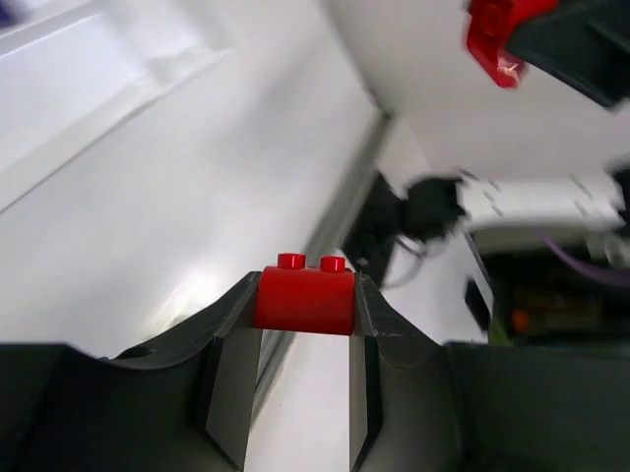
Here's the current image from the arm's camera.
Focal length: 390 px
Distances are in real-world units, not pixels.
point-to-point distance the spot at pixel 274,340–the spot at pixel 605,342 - 179 inches
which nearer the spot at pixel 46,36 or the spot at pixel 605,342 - the spot at pixel 46,36
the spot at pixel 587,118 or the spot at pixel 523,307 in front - the spot at pixel 587,118
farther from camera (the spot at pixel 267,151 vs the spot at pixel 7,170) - the spot at pixel 267,151
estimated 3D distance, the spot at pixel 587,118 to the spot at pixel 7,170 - 32 inches
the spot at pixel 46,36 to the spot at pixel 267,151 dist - 9 inches
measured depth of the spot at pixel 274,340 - 17 inches
